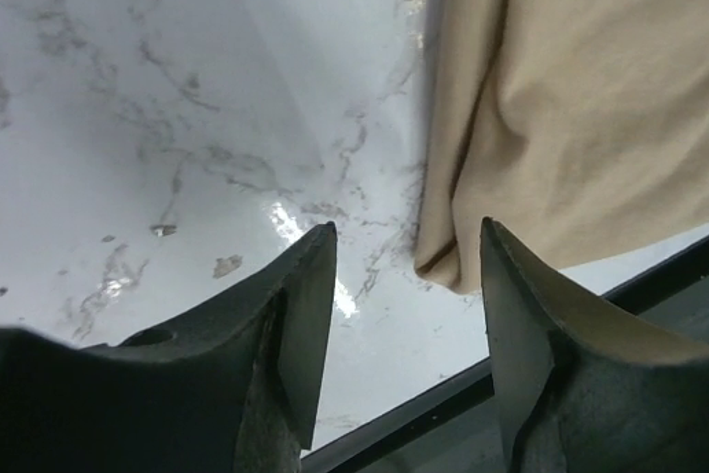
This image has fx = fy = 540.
**How much farther forward along the tool axis is the tan fabric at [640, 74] than the fingertips (mm)? A rough figure will do.**
56 mm

**Figure out whether the tan fabric lies left or right of the hand.**
Right

